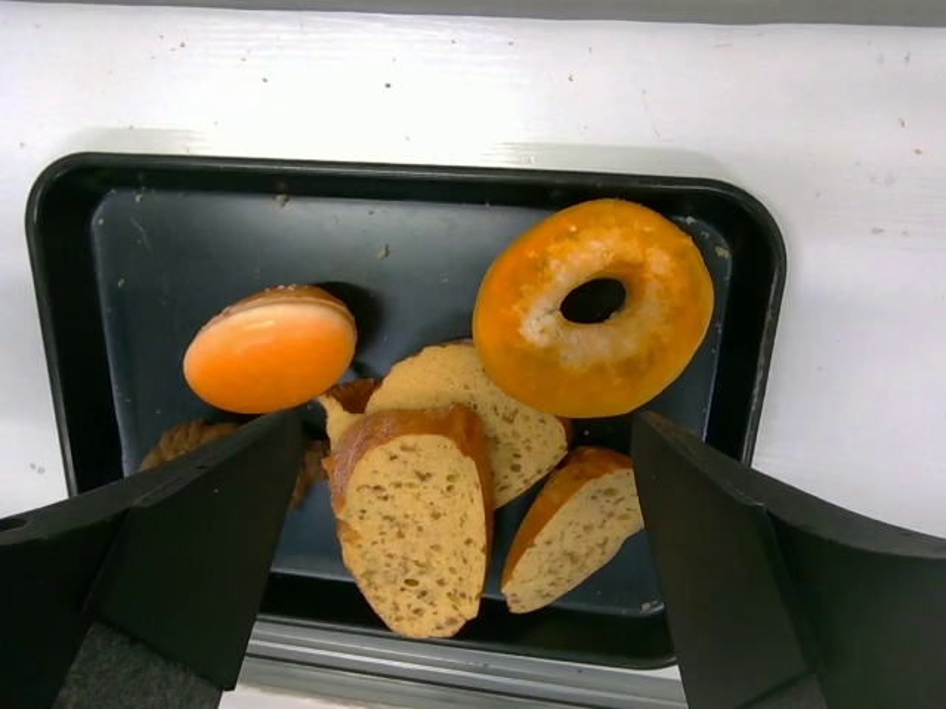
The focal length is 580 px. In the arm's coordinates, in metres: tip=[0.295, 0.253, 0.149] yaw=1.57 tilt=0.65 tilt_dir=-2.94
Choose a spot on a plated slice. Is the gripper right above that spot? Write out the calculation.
Plated slice: at (526, 439)
Going straight down, the gripper lands at: (504, 349)
Gap right in the image ≈ 0.007 m
Gap up in the image ≈ -0.048 m
Image right, in the arm's axes = (cos(yaw), sin(yaw)) = (cos(1.57), sin(1.57)) = (0.001, 1.000)
Image up, in the arm's axes = (-sin(yaw), cos(yaw)) = (-1.000, 0.001)
Move = gap right × image right + gap up × image up = 0.007 × (0.001, 1.000) + (-0.048) × (-1.000, 0.001) = (0.048, 0.007) m
Goal = tip + move = (0.295, 0.253) + (0.048, 0.007) = (0.343, 0.260) m
Distance to move = √(0.048² + 0.007²) = 0.049 m
Lined up (within 0.02 m)? 0.049 ≥ 0.02, so no
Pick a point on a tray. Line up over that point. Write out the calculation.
Tray: at (150, 242)
Going straight down, the gripper lands at: (504, 349)
Gap right in the image ≈ -0.183 m
Gap up in the image ≈ 0.038 m
Image right, in the arm's axes = (cos(yaw), sin(yaw)) = (cos(1.57), sin(1.57)) = (0.001, 1.000)
Image up, in the arm's axes = (-sin(yaw), cos(yaw)) = (-1.000, 0.001)
Move = gap right × image right + gap up × image up = -0.183 × (0.001, 1.000) + 0.038 × (-1.000, 0.001) = (-0.038, -0.183) m
Goal = tip + move = (0.295, 0.253) + (-0.038, -0.183) = (0.257, 0.070) m
Distance to move = √((-0.038)² + (-0.183)²) = 0.187 m
Already lined up (within 0.02 m)? 0.187 ≥ 0.02, so no
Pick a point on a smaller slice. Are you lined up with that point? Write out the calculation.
Smaller slice: at (583, 516)
Going straight down, the gripper lands at: (504, 349)
Gap right in the image ≈ 0.034 m
Gap up in the image ≈ -0.077 m
Image right, in the arm's axes = (cos(yaw), sin(yaw)) = (cos(1.57), sin(1.57)) = (0.001, 1.000)
Image up, in the arm's axes = (-sin(yaw), cos(yaw)) = (-1.000, 0.001)
Move = gap right × image right + gap up × image up = 0.034 × (0.001, 1.000) + (-0.077) × (-1.000, 0.001) = (0.077, 0.034) m
Goal = tip + move = (0.295, 0.253) + (0.077, 0.034) = (0.372, 0.287) m
Distance to move = √(0.077² + 0.034²) = 0.084 m
Lined up (within 0.02 m)? 0.084 ≥ 0.02, so no
